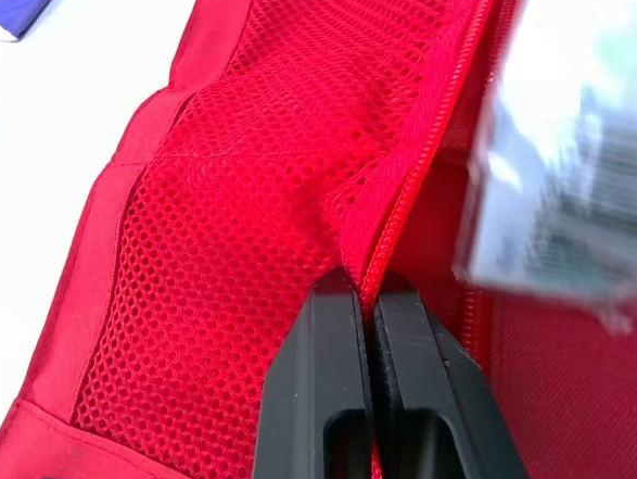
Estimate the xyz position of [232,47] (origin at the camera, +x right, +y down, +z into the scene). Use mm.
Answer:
(-32, -71, 156)

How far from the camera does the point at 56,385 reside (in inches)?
5.07

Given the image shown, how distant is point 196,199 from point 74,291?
61mm

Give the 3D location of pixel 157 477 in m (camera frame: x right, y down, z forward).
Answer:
(-0.039, 0.057, 0.102)

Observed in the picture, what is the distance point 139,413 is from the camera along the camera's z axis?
111 millimetres

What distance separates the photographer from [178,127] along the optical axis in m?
0.143

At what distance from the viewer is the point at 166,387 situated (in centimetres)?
10.8

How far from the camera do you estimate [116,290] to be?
127 millimetres

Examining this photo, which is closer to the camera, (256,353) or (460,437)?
(460,437)

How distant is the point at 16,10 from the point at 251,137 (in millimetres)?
309

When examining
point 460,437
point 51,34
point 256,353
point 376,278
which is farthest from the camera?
point 51,34

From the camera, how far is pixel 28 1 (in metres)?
0.314

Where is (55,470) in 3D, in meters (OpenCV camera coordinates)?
(-0.073, 0.064, 0.117)

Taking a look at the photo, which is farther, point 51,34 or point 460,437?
point 51,34

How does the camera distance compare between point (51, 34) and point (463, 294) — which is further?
point (51, 34)

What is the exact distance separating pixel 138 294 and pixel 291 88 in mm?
75

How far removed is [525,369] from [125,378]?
0.099 metres

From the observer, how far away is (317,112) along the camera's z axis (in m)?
0.117

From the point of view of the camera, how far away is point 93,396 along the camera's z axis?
0.116 metres

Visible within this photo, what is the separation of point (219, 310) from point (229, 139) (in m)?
0.051

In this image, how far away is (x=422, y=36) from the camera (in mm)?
114

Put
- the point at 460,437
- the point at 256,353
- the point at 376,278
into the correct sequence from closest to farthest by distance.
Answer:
1. the point at 460,437
2. the point at 376,278
3. the point at 256,353
